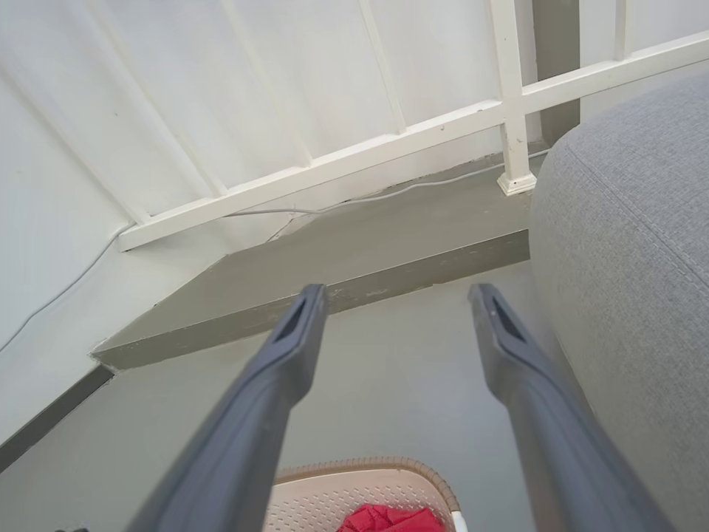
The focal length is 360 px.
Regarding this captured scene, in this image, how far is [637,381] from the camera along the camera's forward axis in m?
0.217

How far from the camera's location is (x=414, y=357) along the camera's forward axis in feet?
1.938

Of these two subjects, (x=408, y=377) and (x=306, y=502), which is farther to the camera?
(x=408, y=377)

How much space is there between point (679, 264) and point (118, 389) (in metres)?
1.006

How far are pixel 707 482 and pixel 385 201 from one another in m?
0.767

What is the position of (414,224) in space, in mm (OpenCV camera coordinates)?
(127, -84, 746)

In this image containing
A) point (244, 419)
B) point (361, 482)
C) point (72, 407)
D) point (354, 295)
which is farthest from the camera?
point (72, 407)

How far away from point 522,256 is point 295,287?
0.444 m

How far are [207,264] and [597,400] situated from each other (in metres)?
0.895

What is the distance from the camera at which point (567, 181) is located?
310 millimetres

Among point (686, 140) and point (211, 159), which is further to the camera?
point (211, 159)

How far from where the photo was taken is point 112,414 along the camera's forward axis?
785 mm

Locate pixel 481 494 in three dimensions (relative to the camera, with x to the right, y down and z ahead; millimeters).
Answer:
(149, 269, 409)

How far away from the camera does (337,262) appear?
753mm

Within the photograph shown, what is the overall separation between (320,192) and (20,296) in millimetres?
659

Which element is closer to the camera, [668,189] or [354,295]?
[668,189]

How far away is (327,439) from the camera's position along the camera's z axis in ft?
1.787

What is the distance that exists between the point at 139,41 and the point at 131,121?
0.162 metres

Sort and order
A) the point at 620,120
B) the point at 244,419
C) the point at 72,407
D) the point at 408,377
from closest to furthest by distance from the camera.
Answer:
1. the point at 244,419
2. the point at 620,120
3. the point at 408,377
4. the point at 72,407

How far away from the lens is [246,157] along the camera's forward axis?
3.105ft

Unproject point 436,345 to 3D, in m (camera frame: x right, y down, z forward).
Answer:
(0.138, 0.133, 0.591)

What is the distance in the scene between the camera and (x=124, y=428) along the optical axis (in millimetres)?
740

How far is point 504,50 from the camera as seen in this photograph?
562 mm
